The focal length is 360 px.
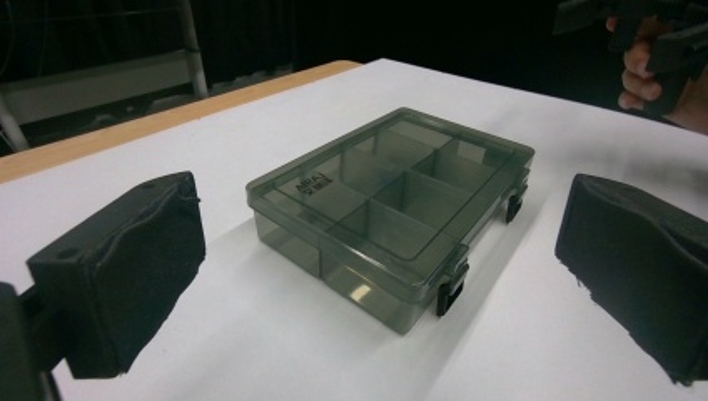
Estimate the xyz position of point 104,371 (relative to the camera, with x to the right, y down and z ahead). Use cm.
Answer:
(-4.2, 2.9, 6.0)

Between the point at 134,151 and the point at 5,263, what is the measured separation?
155 millimetres

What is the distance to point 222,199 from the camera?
0.302 m

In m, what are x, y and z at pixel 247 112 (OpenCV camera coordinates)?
(-0.133, -0.110, 0.453)

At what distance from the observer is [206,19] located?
1933mm

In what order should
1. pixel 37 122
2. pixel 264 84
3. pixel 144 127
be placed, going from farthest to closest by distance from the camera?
pixel 37 122, pixel 264 84, pixel 144 127

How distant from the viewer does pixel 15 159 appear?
1.207ft

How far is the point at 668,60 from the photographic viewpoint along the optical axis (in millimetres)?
240

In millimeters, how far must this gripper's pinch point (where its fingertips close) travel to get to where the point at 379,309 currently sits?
112

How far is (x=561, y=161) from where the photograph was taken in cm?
39.4

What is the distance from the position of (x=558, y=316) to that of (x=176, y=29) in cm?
209.5

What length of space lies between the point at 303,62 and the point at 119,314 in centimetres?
134.1

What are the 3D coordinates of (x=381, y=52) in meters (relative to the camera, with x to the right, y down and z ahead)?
(0.078, -0.422, 1.029)

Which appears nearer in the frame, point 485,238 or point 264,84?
point 485,238

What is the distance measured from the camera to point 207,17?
1936 mm

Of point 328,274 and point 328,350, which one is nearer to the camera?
point 328,350

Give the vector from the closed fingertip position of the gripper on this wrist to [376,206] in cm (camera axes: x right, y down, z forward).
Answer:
(0.5, 0.2, 12.7)

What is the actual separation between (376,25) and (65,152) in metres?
0.844

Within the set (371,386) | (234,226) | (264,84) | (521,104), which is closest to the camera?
(371,386)

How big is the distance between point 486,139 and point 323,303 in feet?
0.665

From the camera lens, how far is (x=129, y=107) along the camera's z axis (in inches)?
63.66

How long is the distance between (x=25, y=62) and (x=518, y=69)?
1.857 meters

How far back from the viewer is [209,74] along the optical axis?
2.082m

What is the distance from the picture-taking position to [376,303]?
0.206m

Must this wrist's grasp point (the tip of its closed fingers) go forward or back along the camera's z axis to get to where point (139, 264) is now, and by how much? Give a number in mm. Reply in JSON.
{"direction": "back", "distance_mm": 45}

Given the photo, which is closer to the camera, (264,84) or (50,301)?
(50,301)

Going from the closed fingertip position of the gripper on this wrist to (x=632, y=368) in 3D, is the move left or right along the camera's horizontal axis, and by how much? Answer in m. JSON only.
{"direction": "right", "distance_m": 0.140}
